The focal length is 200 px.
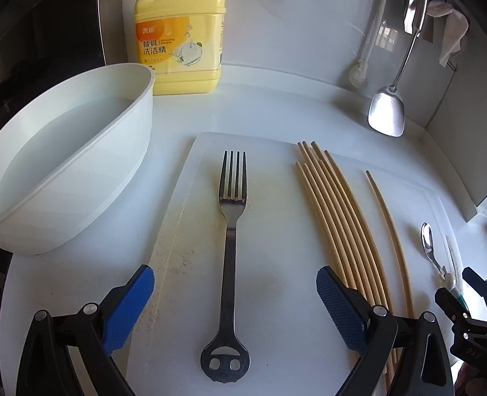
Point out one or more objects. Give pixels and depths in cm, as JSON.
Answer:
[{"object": "white cutting board", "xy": [302, 320], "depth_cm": 11.2}, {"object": "fork", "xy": [232, 263], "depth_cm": 13.1}]

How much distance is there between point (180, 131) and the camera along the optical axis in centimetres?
23.3

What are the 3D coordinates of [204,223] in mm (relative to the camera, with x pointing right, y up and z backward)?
(-30, -19, -150)

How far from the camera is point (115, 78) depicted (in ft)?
0.72

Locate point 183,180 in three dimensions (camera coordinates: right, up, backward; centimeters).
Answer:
(-5.3, 1.6, -17.3)

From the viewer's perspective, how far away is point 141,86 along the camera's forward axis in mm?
207

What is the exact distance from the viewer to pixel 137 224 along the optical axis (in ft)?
0.50

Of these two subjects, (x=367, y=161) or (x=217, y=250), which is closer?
(x=217, y=250)

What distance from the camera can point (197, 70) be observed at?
26.8 cm

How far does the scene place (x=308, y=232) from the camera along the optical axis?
154mm

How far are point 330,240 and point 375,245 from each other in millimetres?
54

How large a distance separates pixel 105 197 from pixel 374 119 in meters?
0.42

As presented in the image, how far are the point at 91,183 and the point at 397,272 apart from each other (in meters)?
0.26

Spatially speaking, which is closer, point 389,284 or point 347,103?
point 389,284

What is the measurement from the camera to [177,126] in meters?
0.24

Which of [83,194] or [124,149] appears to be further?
[124,149]

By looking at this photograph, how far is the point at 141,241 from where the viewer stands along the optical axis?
0.466ft

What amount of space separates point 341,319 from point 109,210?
19.1 centimetres
